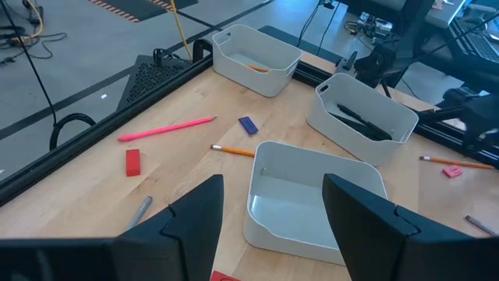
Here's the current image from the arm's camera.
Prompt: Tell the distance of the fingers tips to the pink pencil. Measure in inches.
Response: 15.6

